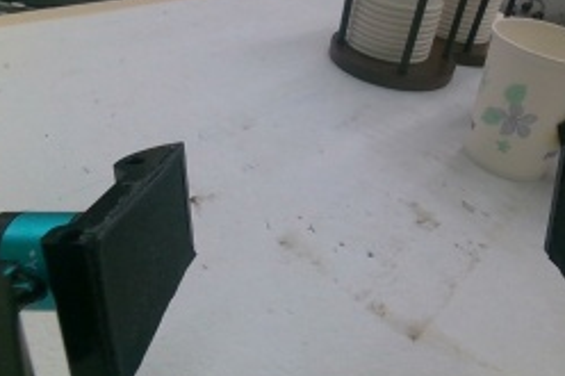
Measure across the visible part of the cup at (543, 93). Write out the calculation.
Real size ≈ 10.1 cm
Edges: (522, 180), (560, 25)
Apparent size = √((560 - 522)² + (180 - 25)²) = 160 px
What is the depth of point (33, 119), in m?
0.274
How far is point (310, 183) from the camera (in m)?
0.267
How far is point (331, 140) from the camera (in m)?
0.307
